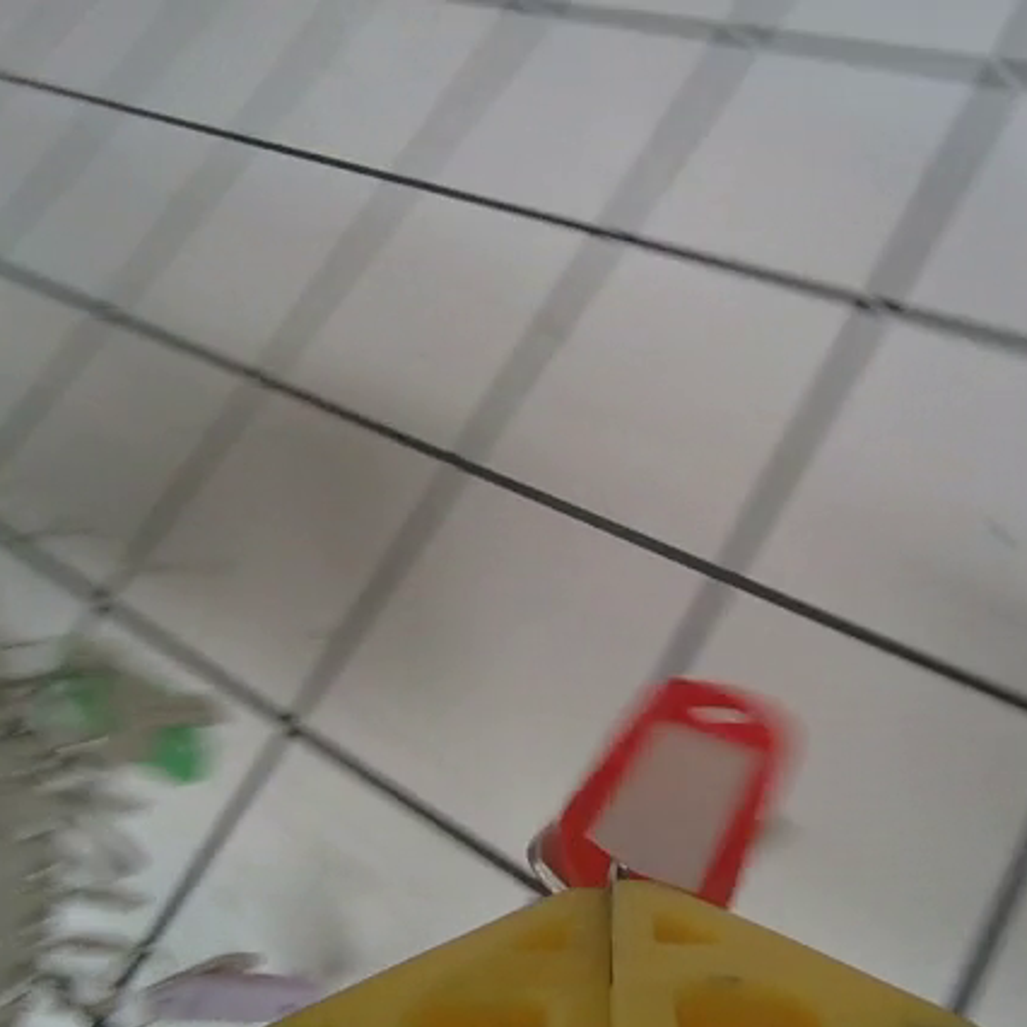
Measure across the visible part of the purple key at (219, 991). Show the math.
Real size ≈ 1.7 cm
Edge pixels: (217, 959), (221, 1024)
Size in pixels = √((221 - 217)² + (1024 - 959)²) = 65 px
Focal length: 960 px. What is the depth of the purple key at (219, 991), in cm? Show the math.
Distance = focal length · real size / size in pixels = 960 · 1.7 / 65 = 25.1 cm
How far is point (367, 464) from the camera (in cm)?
32.6
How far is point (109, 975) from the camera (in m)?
0.28
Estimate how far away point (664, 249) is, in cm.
32.8
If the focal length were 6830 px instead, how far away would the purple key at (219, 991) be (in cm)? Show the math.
Distance = focal length · real size / size in pixels = 6830 · 1.7 / 65 = 178.6 cm
